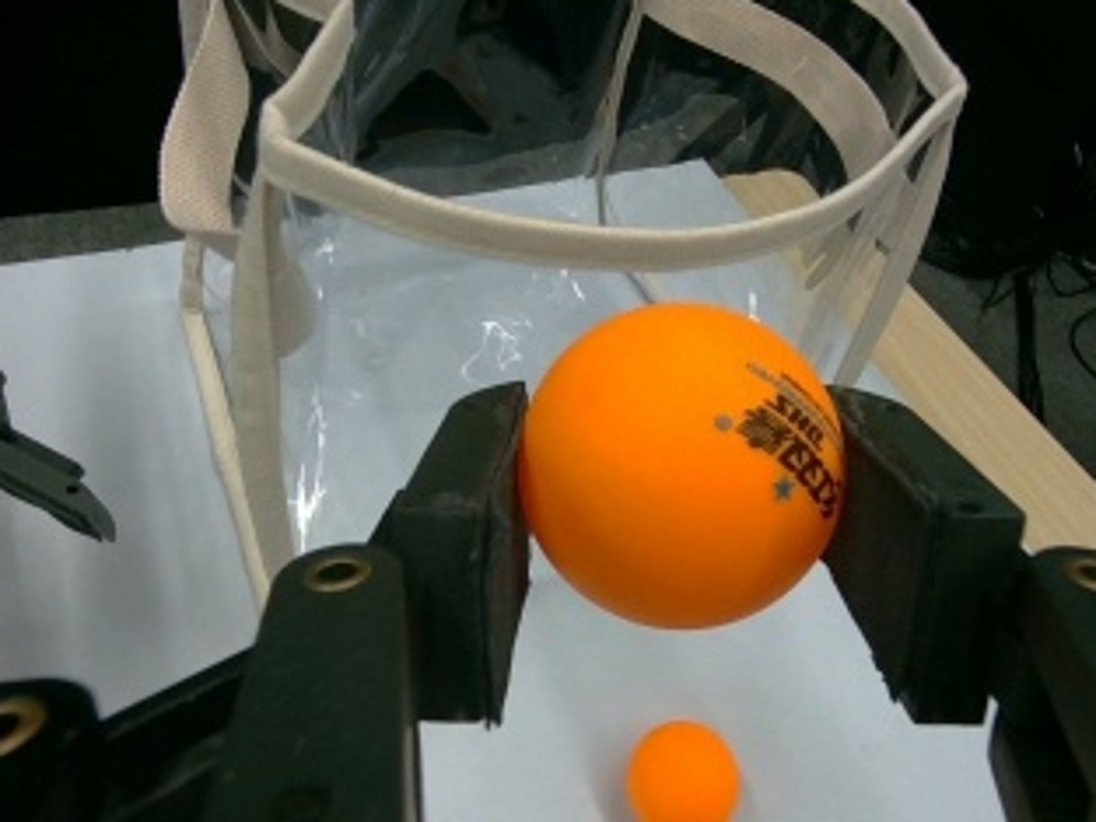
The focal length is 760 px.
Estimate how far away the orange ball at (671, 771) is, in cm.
26.5
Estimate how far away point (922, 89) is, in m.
0.25
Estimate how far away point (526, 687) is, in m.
0.30
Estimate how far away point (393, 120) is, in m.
0.38
